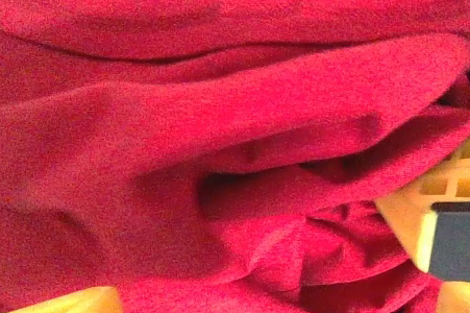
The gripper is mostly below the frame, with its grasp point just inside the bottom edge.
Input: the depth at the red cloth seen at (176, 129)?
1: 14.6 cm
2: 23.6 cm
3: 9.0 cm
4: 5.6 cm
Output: 1: 14.6 cm
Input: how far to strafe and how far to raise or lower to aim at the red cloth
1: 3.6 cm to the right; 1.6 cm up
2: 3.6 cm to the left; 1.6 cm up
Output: 2: 3.6 cm to the left; 1.6 cm up
